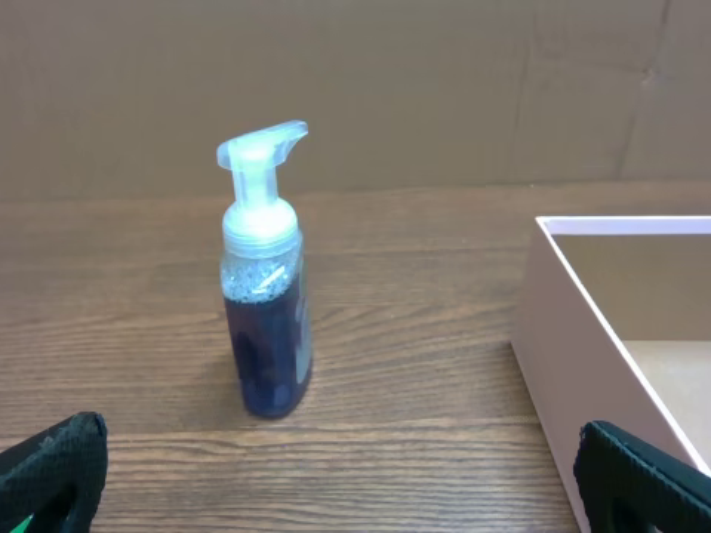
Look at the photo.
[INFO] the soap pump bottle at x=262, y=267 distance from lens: 25.6 centimetres
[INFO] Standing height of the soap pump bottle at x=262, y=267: 16.4 centimetres
